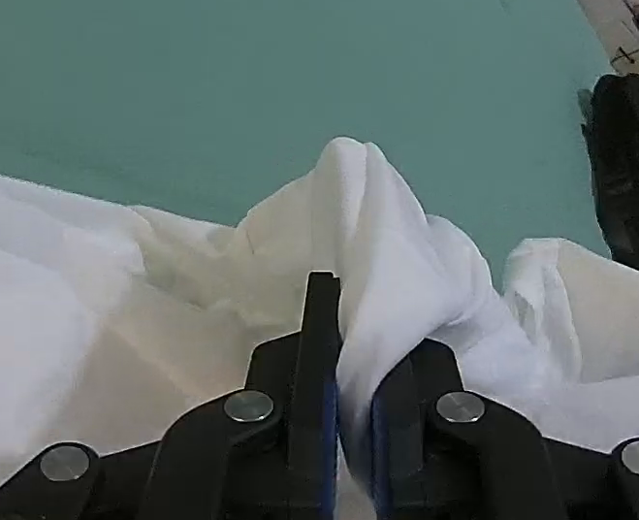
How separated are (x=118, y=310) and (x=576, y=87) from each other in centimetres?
71.3

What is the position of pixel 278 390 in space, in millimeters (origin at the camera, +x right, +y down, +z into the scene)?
(-6, 21, 92)

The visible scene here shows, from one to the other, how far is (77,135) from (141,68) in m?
0.050

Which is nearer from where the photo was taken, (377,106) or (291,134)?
(291,134)

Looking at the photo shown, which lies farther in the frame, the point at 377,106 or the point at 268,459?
the point at 377,106

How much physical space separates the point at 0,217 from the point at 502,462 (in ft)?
0.517

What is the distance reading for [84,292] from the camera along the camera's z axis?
0.170 meters

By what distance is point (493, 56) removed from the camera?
1.773 ft

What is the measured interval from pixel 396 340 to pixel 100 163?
0.151 metres

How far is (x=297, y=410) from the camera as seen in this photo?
0.283 ft

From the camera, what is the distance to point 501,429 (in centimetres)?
7.9

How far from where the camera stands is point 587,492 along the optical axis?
0.231ft

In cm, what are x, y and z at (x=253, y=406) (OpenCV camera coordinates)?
(-1.0, 2.2, 8.6)

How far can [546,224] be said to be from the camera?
46.3 centimetres

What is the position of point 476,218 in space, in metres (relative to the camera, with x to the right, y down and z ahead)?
(0.103, -0.025, 0.385)

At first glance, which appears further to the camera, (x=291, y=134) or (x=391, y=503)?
(x=291, y=134)

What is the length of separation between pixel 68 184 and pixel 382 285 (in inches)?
5.35

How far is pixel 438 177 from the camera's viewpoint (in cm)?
37.2

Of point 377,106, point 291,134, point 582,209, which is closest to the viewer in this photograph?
point 291,134

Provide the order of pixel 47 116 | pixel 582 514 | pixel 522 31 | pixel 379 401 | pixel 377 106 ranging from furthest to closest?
pixel 522 31, pixel 377 106, pixel 47 116, pixel 379 401, pixel 582 514

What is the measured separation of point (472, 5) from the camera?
56.8cm

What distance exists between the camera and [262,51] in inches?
11.90

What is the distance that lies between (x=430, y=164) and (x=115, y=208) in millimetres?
228
